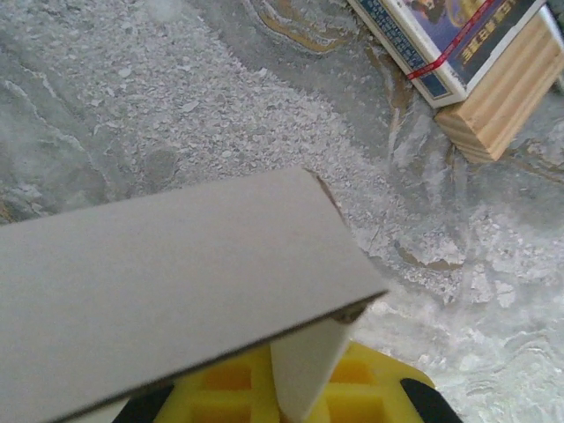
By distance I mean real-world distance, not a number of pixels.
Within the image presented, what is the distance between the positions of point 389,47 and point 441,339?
0.133 meters

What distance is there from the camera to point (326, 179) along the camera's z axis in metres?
0.138

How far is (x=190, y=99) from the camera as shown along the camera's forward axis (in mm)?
120

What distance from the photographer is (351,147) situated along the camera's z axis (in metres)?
0.140

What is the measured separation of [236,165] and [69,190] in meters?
0.056

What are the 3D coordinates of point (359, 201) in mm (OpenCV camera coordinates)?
(31, -4, 143)

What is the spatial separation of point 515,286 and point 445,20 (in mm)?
132

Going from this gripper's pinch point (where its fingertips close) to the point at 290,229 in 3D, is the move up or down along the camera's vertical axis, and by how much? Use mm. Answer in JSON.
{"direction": "up", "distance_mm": 33}

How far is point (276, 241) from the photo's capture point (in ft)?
0.143

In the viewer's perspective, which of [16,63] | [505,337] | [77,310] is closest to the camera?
[77,310]

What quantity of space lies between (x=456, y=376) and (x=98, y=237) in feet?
0.598

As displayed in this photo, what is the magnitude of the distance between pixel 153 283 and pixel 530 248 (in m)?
0.196

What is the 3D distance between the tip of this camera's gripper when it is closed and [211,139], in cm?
7.3

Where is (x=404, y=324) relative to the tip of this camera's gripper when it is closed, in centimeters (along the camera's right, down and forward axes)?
(5.3, 1.6, 6.1)

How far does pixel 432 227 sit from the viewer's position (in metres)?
0.155

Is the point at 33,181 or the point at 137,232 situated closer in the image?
the point at 137,232

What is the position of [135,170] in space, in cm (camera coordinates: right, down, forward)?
(-5.0, -1.4, 11.6)

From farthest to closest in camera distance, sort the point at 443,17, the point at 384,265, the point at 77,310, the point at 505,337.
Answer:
the point at 505,337, the point at 384,265, the point at 443,17, the point at 77,310

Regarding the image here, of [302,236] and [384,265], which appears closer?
[302,236]

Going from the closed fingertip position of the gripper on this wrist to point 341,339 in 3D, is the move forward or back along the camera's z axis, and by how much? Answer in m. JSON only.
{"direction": "back", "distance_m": 0.050}

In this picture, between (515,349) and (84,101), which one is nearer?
(84,101)

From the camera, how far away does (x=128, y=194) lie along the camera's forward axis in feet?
0.382

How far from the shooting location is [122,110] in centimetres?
11.4

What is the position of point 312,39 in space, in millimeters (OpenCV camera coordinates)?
(11, -66, 131)

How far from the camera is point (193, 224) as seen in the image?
0.044 m

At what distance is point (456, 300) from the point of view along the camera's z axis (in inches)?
6.39
